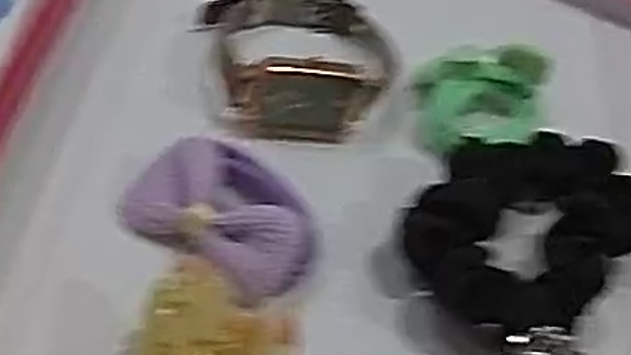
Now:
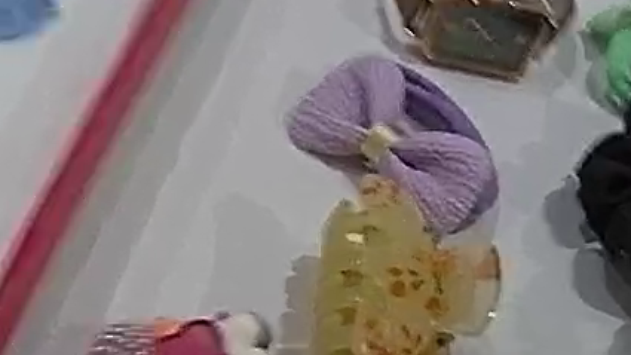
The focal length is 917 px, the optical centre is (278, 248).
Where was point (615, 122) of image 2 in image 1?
[438, 171]
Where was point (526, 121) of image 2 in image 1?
[348, 180]
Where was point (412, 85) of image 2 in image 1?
[231, 160]
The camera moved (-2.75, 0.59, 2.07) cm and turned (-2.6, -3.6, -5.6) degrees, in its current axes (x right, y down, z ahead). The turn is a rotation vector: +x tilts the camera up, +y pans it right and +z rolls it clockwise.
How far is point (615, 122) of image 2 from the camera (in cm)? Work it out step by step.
Same point in image 1: (438, 171)
Lens distortion: too large to triangulate
Depth ≈ 25.0 cm
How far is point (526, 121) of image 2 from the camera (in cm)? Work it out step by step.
Same point in image 1: (348, 180)
Lens distortion: too large to triangulate
Depth ≈ 24.0 cm
